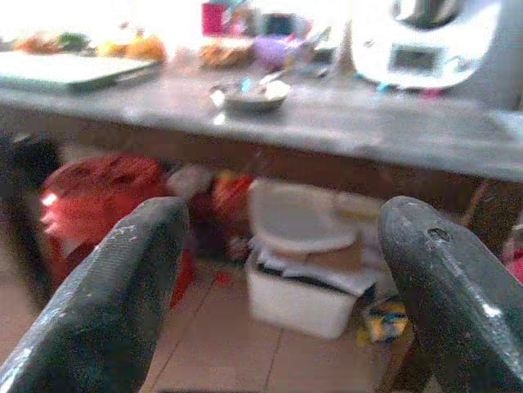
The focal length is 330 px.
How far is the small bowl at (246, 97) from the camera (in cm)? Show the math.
True size ≈ 12.2 cm
Edges: (213, 100), (287, 94)
Apparent size = √((287 - 213)² + (100 - 94)²) = 74 px
Distance from the camera = focal length · true size / apparent size = 330 · 12.2 / 74 = 54.4 cm
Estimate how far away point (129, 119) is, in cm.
52.4
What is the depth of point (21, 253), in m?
0.90
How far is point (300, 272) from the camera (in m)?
0.88
